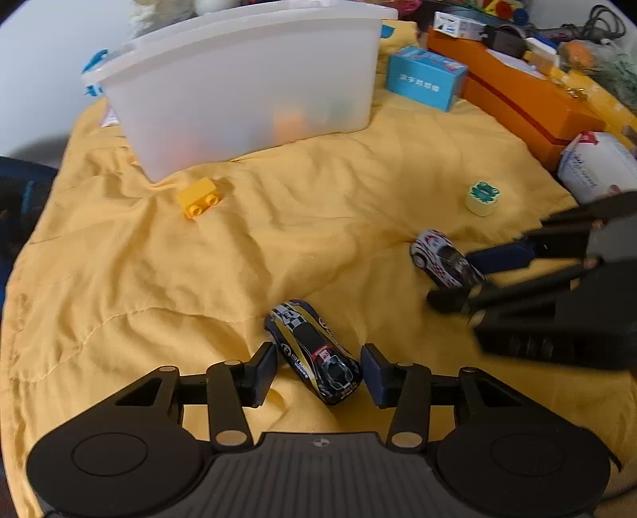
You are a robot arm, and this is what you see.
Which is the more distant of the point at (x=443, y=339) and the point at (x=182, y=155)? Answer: point at (x=182, y=155)
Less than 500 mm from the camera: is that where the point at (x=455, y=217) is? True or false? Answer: True
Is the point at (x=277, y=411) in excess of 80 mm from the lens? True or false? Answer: True
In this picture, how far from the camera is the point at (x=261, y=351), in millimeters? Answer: 130
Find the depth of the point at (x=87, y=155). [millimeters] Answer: 258
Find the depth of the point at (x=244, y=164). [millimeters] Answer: 256
